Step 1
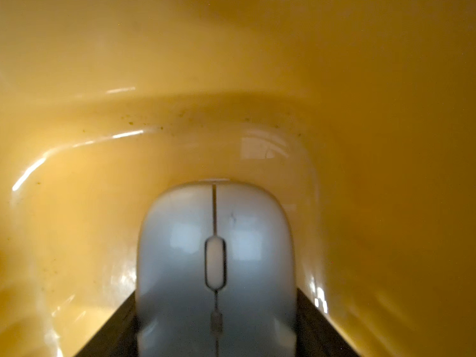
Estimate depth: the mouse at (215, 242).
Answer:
About 70 millimeters.
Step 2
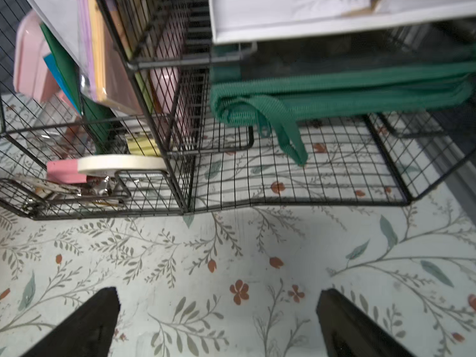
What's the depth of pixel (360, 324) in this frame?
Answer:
About 74 millimeters.
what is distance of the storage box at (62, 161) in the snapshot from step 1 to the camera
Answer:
About 77 millimeters.
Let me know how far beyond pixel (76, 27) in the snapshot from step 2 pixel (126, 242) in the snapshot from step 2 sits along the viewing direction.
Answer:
About 49 millimeters.
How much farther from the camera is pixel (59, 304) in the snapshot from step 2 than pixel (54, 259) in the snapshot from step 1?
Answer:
92 millimeters.
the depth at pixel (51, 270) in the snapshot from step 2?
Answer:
About 195 millimeters.
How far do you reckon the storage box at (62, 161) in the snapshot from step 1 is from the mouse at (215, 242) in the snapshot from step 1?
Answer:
About 66 millimeters.
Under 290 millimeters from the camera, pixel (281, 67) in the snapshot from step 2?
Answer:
Yes.
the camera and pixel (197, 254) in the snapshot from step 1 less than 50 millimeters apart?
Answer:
No.
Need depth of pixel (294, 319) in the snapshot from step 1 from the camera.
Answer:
About 74 millimeters.
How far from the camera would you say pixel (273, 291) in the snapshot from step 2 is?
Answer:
About 182 millimeters.
